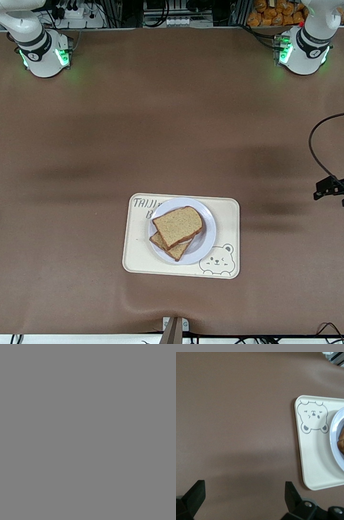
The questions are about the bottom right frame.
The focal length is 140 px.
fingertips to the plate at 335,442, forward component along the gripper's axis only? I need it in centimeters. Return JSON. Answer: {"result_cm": 25}
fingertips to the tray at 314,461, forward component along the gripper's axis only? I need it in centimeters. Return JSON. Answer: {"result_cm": 22}
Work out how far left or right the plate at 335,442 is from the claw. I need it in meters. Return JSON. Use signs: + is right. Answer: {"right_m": 0.26}
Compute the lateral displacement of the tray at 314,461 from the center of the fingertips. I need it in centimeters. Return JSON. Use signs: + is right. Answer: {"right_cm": 18}
